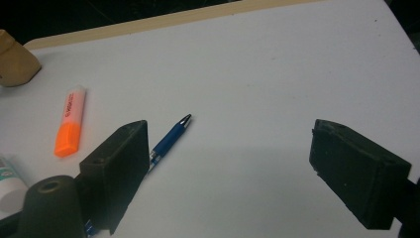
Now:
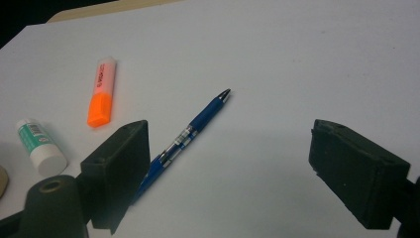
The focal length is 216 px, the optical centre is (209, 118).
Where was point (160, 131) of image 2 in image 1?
hidden
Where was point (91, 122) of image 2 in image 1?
[58, 152]
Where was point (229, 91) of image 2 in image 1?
[190, 116]
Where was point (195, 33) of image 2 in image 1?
[161, 61]
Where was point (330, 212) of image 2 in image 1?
[276, 224]
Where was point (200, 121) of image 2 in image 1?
[163, 146]
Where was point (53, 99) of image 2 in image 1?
[20, 130]
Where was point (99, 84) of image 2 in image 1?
[67, 114]
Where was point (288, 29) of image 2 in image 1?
[243, 56]
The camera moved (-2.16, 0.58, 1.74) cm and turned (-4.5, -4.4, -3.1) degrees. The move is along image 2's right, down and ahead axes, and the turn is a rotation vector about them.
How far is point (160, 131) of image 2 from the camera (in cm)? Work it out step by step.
Match in image 1: hidden, so can't triangulate
Estimated depth ≈ 21.7 cm
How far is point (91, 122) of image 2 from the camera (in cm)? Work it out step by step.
Match in image 1: (58, 152)
Lens distortion: small
With the camera's turn undone = (58, 152) rotated by (4.5, 4.4, 3.1) degrees = (81, 126)
Disparity in x = 81 − 91 = -10 px
Pixels from centre = 81 − 209 = -128 px
Depth = (focal length × move right − pixels from centre × move ahead) ÷ disparity = (216 × (-2.16) − (-128) × 1.74) ÷ (-10) = (-466.56 − (-222.72)) ÷ (-10) = -243.84 ÷ (-10) = 24.4 cm
